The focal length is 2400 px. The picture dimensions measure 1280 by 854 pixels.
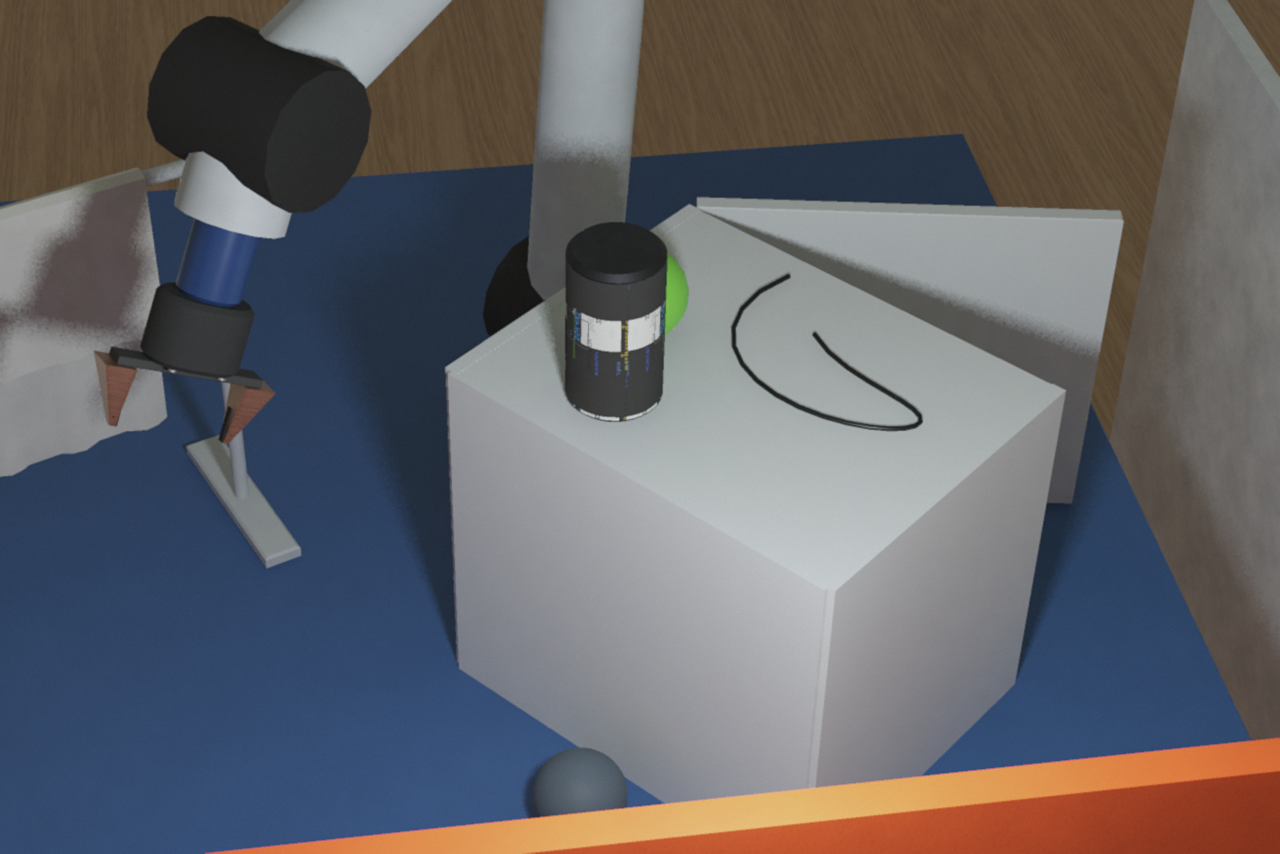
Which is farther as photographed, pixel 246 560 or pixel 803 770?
pixel 246 560

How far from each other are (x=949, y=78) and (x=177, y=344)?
276.1 cm

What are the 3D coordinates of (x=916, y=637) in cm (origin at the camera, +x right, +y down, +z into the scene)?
(18.7, 14.2, 162.1)

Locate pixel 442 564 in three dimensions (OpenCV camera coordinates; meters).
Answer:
(-0.157, 0.109, 1.909)

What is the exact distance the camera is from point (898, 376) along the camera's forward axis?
164.6cm

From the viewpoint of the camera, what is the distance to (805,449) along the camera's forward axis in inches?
62.39

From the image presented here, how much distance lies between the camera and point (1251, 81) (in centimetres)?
224.1

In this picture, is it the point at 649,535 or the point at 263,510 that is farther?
the point at 263,510

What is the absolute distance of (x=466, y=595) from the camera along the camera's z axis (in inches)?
69.41

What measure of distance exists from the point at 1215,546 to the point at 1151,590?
55.7cm

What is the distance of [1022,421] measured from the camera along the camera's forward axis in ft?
5.286

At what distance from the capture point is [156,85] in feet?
4.911

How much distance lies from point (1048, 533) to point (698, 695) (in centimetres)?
44.7

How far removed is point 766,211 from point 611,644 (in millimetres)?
357

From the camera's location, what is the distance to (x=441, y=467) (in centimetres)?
199.9

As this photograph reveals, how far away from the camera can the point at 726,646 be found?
1579 millimetres

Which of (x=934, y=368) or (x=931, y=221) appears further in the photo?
(x=931, y=221)

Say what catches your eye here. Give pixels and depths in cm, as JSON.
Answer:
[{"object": "ball", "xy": [579, 784], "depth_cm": 165.2}]
